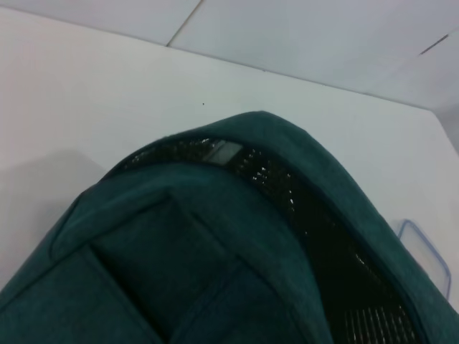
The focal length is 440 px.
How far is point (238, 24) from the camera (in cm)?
46.2
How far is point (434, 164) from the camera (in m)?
0.775
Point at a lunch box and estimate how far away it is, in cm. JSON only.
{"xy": [430, 251], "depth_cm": 62.8}
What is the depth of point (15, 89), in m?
0.333
